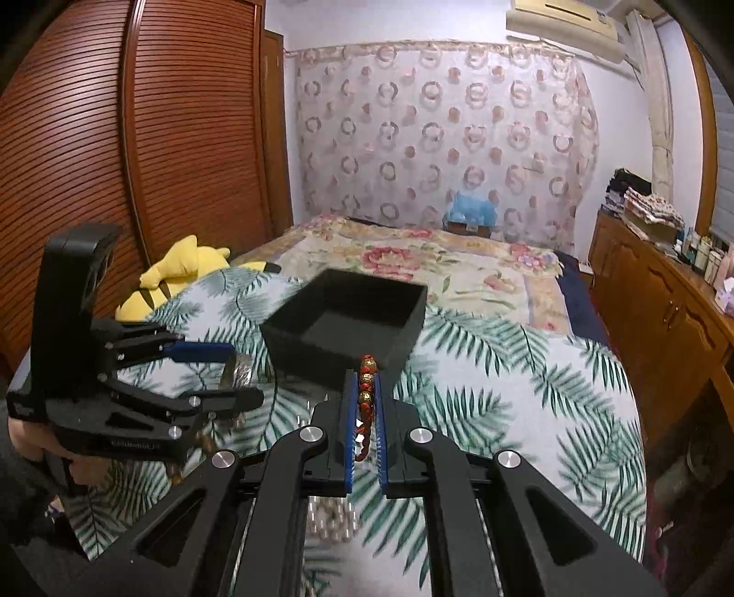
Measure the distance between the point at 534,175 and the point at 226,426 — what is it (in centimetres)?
213.3

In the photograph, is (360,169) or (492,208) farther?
(360,169)

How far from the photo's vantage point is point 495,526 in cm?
4.6

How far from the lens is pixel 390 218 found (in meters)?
2.148

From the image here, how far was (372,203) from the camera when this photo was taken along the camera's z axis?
7.006ft

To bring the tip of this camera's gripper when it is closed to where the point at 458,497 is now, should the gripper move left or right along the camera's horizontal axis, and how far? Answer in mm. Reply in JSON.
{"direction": "right", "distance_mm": 19}

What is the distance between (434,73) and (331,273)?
2011mm

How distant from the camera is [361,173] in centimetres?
203.0

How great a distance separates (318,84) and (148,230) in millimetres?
1825

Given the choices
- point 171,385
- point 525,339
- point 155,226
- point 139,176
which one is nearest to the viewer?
point 171,385

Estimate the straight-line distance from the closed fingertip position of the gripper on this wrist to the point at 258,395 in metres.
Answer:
0.081

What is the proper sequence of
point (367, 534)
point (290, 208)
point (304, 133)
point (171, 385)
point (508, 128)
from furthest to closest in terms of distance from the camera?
point (290, 208)
point (304, 133)
point (508, 128)
point (171, 385)
point (367, 534)

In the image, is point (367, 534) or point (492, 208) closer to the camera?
point (367, 534)

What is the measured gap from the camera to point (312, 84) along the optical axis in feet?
5.630

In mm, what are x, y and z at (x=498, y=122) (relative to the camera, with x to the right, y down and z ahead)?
(920, -1282, 1469)

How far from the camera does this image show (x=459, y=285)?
0.986m

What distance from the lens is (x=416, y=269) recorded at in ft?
3.580

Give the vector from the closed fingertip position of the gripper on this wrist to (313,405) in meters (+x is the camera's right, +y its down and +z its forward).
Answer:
(-0.048, 0.051, 0.116)

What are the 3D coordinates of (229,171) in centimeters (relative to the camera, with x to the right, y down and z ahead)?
(-60.7, -61.9, 105.4)

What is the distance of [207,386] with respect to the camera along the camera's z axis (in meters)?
0.262

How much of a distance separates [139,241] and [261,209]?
0.690 metres

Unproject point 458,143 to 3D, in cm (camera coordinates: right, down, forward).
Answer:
(66.1, -117.2, 167.0)

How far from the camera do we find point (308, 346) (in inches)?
9.16

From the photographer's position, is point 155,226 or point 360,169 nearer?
point 155,226

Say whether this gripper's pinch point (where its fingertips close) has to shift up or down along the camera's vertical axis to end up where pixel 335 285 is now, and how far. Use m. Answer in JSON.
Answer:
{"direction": "up", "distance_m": 0.066}

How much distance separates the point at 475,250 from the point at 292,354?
3.907 ft

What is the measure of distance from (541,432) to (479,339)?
0.434ft
